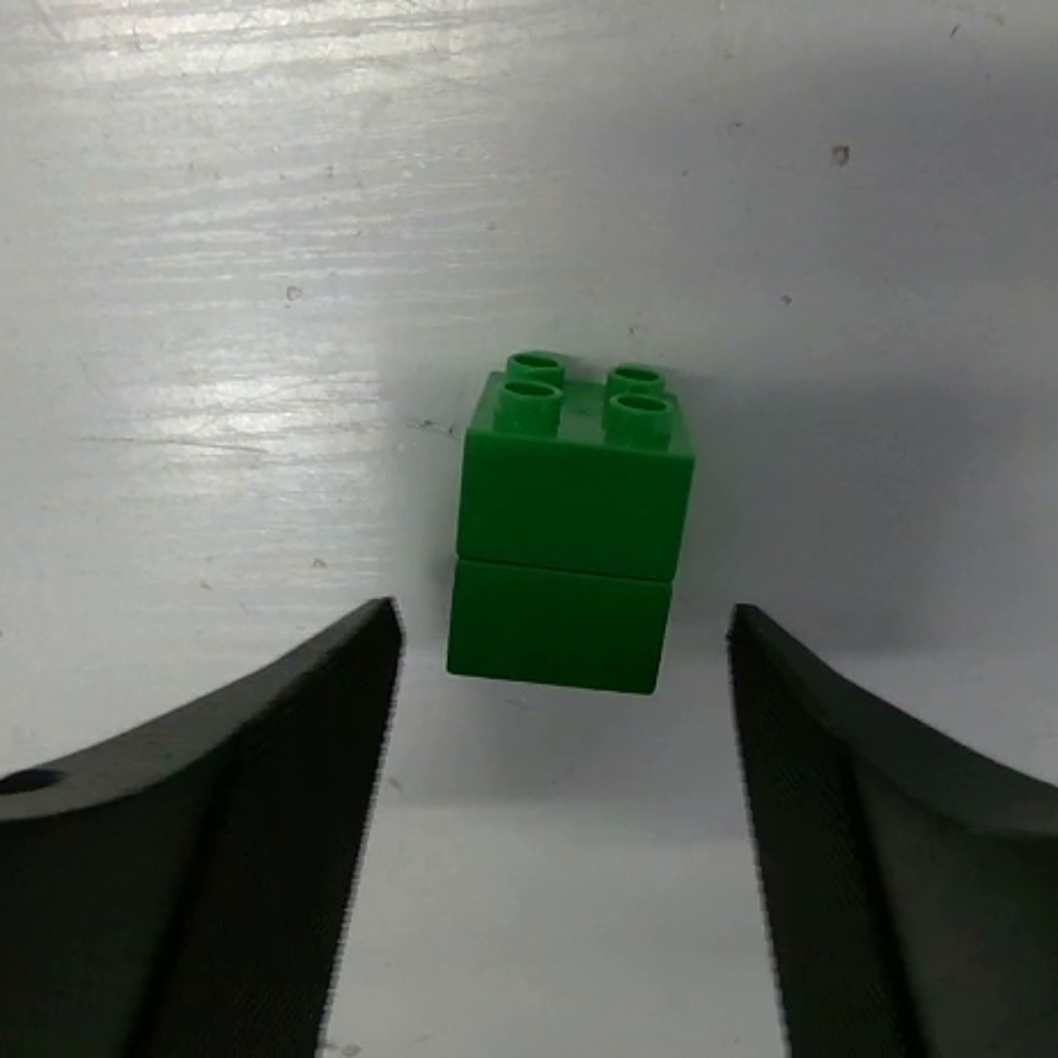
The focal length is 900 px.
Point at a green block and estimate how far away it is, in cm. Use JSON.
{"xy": [524, 623], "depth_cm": 13.0}
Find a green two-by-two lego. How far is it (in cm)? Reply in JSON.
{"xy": [577, 467], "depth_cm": 12.2}
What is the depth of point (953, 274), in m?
0.141
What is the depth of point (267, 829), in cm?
8.9
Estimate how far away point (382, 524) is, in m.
0.160
